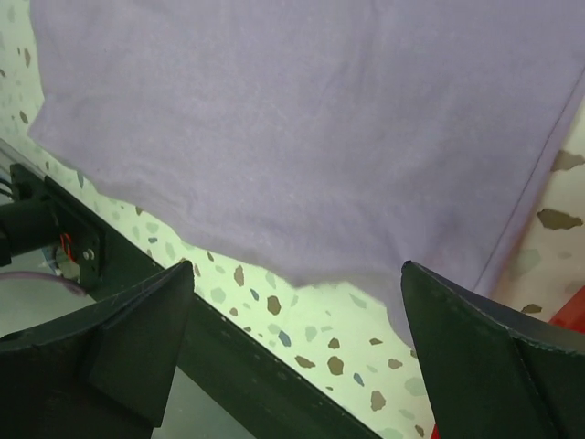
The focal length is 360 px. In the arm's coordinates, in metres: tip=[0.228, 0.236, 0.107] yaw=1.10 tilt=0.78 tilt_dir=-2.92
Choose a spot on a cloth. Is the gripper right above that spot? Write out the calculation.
Cloth: at (315, 141)
Spot straight below the gripper: (381, 212)
Offset right in the image ~ -0.049 m
Offset up in the image ~ 0.043 m
Image right, in the arm's axes = (cos(yaw), sin(yaw)) = (cos(1.10), sin(1.10)) = (0.454, 0.891)
Image up, in the arm's axes = (-sin(yaw), cos(yaw)) = (-0.891, 0.454)
Move = offset right * image right + offset up * image up = -0.049 * (0.454, 0.891) + 0.043 * (-0.891, 0.454) = (-0.061, -0.024) m
New position = tip + move = (0.228, 0.236) + (-0.061, -0.024) = (0.167, 0.212) m
Length of the move = sqrt((-0.061)**2 + (-0.024)**2) = 0.066 m
Lined up (within 0.02 m)? 0.066 >= 0.02, so no
